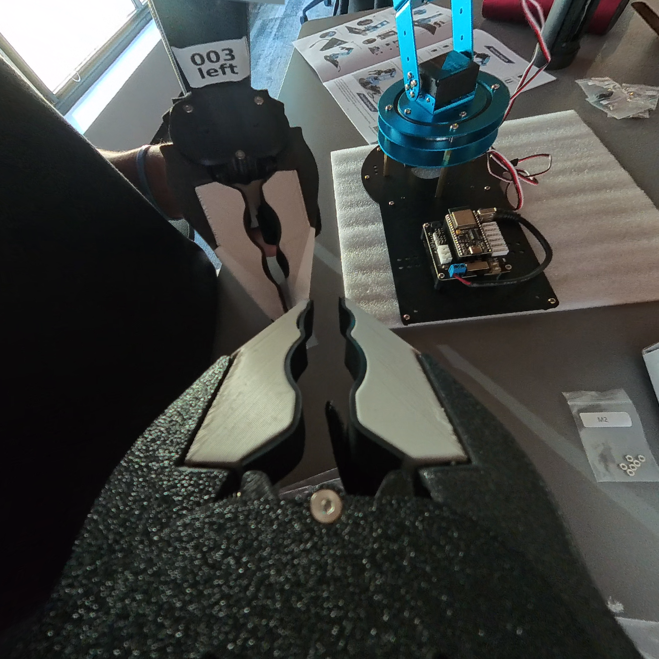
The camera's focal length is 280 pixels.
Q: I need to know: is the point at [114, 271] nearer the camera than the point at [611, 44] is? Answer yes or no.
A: Yes
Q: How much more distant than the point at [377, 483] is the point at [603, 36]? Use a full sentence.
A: Relative to the point at [377, 483], the point at [603, 36] is further back by 233mm.
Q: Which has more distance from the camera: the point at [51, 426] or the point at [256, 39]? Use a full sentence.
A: Looking at the point at [256, 39] and the point at [51, 426], the one further back is the point at [256, 39].
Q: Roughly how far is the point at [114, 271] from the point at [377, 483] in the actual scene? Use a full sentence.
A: The estimated distance from the point at [377, 483] to the point at [114, 271] is 241mm.
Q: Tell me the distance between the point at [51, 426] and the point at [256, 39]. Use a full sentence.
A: The estimated distance from the point at [256, 39] to the point at [51, 426] is 3491mm.
